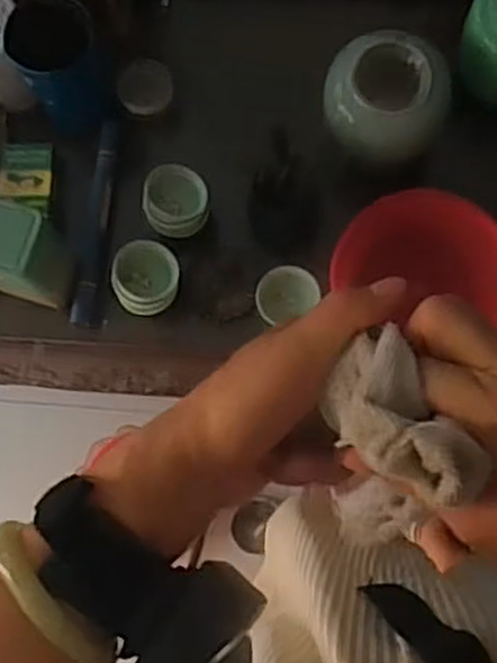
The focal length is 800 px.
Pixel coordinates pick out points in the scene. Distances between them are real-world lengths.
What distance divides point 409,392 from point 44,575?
0.529ft

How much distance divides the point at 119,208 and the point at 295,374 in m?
0.604

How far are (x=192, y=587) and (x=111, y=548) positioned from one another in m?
0.038

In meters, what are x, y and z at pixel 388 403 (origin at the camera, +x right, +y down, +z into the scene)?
(0.053, 0.028, 0.301)

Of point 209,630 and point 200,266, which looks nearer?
point 209,630

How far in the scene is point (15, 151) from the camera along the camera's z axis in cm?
86.7

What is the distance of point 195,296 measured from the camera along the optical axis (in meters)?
0.855

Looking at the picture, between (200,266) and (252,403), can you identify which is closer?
(252,403)

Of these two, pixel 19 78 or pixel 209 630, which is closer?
pixel 209 630

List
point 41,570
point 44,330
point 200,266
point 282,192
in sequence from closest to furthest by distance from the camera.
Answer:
point 41,570 < point 282,192 < point 200,266 < point 44,330

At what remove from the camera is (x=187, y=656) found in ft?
1.103

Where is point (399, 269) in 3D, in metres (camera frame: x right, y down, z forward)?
(0.155, -0.064, 0.810)

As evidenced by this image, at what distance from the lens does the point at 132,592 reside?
331mm

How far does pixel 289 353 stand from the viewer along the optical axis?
0.327m

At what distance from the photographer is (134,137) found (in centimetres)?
88.6

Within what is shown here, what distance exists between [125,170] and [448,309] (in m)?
0.632

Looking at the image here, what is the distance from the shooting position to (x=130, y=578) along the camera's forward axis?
0.331m

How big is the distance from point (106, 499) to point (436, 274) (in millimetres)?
554

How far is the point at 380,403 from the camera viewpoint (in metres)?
0.301

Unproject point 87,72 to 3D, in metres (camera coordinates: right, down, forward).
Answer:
(-0.168, -0.271, 0.835)

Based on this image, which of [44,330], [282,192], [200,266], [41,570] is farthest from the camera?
[44,330]

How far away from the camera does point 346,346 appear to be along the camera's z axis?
32.9 cm
